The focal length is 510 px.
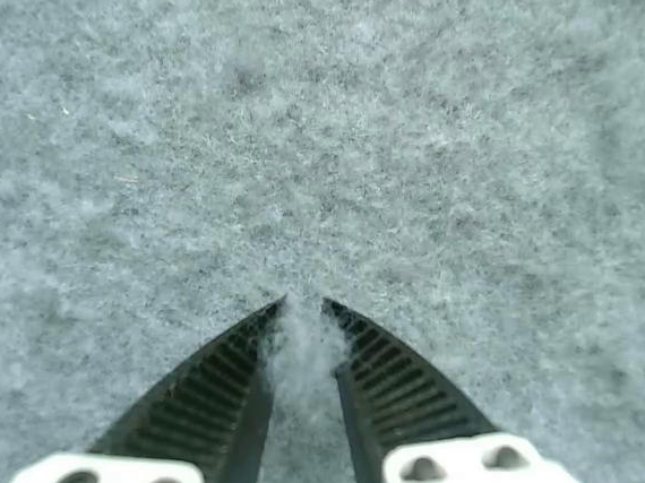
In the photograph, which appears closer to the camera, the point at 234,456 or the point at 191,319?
the point at 234,456

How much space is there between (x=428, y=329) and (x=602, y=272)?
5.0 cm

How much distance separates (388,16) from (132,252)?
9.9cm

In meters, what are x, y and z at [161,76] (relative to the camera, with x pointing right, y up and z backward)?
(-0.046, 0.047, -0.146)

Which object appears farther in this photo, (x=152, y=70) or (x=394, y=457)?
(x=152, y=70)

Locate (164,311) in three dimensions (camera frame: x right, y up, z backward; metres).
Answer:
(-0.043, -0.019, -0.140)

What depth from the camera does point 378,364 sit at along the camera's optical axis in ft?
0.352

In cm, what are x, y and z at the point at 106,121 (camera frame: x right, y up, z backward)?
(-6.1, 3.4, -14.6)

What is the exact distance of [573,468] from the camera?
13.6 cm

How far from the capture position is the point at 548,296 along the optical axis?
5.48 inches

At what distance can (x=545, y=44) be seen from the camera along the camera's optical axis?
0.475 ft

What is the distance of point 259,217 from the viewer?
14.3cm

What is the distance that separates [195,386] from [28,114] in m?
0.100

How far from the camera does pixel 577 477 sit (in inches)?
5.32

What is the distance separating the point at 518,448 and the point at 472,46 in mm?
111

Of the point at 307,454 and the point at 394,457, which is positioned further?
the point at 307,454

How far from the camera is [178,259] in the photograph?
0.142 metres

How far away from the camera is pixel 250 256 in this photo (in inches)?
5.58

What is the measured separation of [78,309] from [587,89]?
0.154m

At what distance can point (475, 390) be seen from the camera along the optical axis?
0.450 ft

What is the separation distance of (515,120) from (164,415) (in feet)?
0.384
